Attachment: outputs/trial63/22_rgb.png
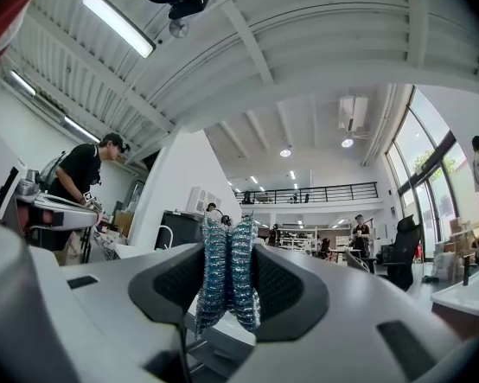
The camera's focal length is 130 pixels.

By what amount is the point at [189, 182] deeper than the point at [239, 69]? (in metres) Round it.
1.8 metres
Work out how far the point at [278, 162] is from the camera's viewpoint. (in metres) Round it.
6.6 metres
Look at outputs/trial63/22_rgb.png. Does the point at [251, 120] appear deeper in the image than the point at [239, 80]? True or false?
True
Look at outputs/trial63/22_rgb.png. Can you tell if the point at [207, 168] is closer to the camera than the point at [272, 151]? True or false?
True
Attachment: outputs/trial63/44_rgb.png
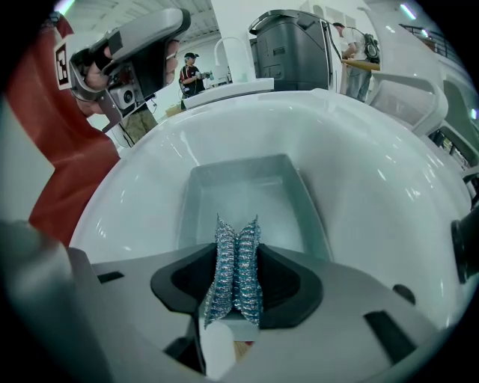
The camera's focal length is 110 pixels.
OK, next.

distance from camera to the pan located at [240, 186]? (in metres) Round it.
0.2 metres
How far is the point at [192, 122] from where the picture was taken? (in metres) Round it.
0.2 metres
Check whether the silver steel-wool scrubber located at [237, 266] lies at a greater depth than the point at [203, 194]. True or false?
False
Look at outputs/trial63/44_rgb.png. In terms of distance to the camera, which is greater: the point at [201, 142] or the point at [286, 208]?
The point at [201, 142]
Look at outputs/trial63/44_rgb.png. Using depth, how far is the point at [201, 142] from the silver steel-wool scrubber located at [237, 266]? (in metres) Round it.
0.2 metres
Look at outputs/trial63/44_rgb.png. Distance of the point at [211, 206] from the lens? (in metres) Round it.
0.2 metres
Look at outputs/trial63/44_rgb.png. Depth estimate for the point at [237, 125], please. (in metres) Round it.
0.2 metres
